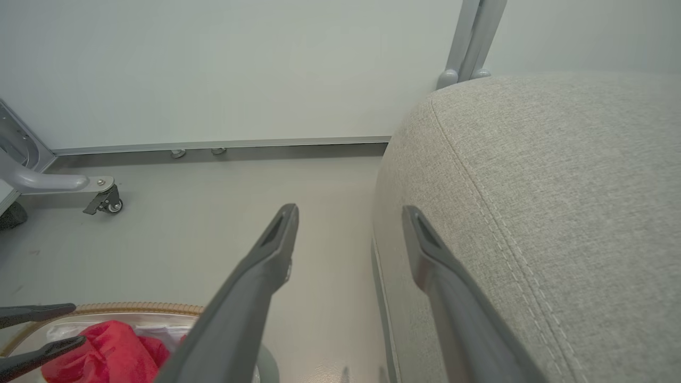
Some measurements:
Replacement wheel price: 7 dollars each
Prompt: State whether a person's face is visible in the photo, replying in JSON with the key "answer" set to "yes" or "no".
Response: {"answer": "no"}

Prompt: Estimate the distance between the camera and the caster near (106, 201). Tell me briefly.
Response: Maybe 544 mm.

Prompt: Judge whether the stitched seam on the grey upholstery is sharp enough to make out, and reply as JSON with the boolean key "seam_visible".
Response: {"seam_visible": true}

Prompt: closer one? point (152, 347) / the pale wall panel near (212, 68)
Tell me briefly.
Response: Should be point (152, 347).

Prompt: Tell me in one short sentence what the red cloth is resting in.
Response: The red cloth is in a round-rimmed container at the lower left.

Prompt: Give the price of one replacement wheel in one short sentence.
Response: One replacement wheel costs 7 dollars.

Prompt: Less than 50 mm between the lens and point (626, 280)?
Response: No.

